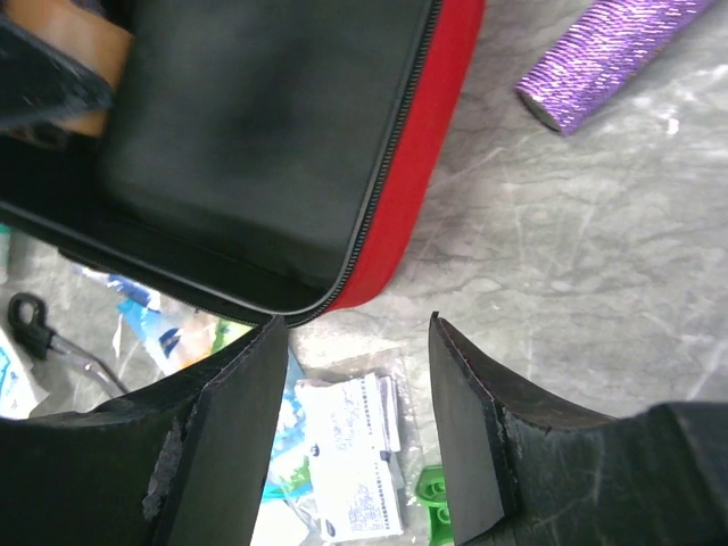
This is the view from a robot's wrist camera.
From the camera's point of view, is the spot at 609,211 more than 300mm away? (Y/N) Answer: N
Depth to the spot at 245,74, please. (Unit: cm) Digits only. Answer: 28.3
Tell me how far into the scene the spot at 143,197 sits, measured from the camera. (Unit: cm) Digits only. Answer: 30.7
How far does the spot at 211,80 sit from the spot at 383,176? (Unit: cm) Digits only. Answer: 18.1
